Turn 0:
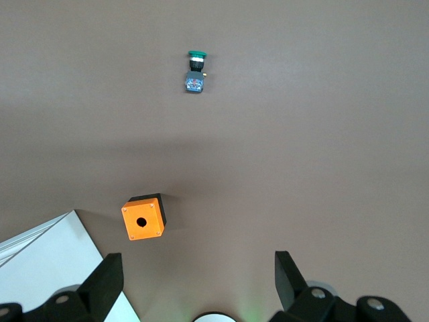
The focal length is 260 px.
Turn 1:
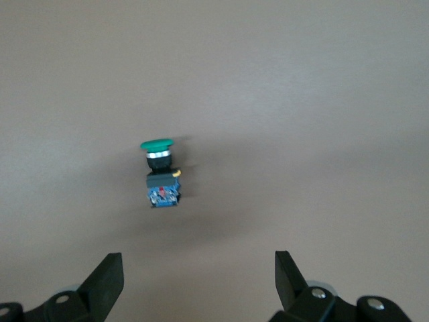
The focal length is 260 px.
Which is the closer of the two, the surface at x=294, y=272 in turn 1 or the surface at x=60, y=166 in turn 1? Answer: The surface at x=294, y=272 in turn 1.
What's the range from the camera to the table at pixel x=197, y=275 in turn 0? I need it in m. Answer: 0.661 m.
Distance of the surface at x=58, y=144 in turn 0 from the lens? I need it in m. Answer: 0.586 m.
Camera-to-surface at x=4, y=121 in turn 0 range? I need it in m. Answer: 0.575 m.
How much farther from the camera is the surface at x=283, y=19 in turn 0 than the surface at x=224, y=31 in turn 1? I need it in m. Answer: 0.212 m.
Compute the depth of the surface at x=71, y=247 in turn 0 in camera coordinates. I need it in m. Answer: 0.556 m.
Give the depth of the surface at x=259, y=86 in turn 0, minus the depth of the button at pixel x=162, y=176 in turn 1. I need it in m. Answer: 0.237 m.
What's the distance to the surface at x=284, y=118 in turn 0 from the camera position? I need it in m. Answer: 0.565 m.
